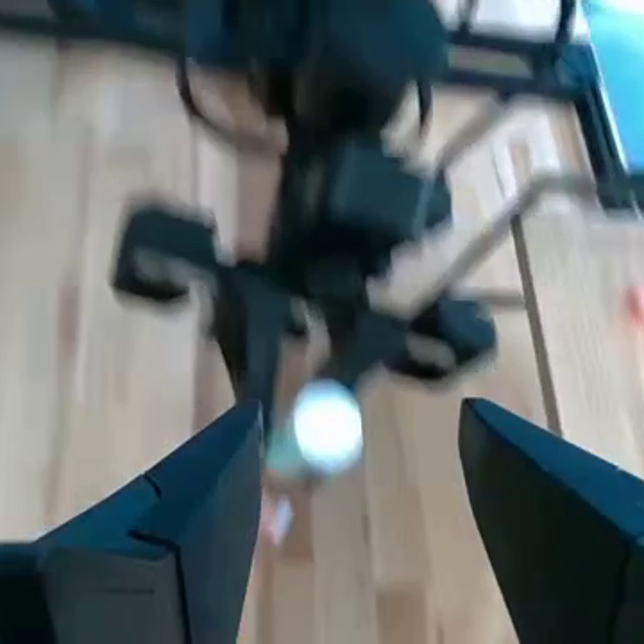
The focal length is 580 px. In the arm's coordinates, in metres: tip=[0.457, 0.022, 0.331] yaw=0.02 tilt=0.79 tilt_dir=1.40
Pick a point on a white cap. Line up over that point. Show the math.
White cap: pixel (326, 410)
Spot straight below the gripper: (242, 536)
Gap right in the picture ≈ 0.011 m
Gap up in the picture ≈ 0.027 m
Picture right, in the arm's axes = (cos(yaw), sin(yaw)) = (cos(0.02), sin(0.02)) = (1.000, 0.020)
Picture up, in the arm's axes = (-sin(yaw), cos(yaw)) = (-0.020, 1.000)
Move = gap right × picture right + gap up × picture up = 0.011 × (1.000, 0.020) + 0.027 × (-0.020, 1.000) = (0.010, 0.027) m
New position = tip + move = (0.457, 0.022) + (0.010, 0.027) = (0.467, 0.049) m
Length of the move = √(0.010² + 0.027²) = 0.029 m
Lined up before the move (within 0.02 m)? 0.029 ≥ 0.02, so no
